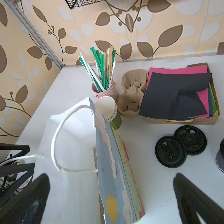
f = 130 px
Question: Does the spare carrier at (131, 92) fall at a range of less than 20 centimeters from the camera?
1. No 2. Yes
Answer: 1

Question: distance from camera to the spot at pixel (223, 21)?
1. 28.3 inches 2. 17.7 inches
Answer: 2

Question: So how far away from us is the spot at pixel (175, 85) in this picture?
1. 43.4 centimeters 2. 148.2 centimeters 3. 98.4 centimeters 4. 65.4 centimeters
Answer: 1

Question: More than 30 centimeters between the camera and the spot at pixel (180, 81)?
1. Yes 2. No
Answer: 1

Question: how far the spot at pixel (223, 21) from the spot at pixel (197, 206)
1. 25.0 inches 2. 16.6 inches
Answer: 1

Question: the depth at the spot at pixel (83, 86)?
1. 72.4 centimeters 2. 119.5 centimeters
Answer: 1

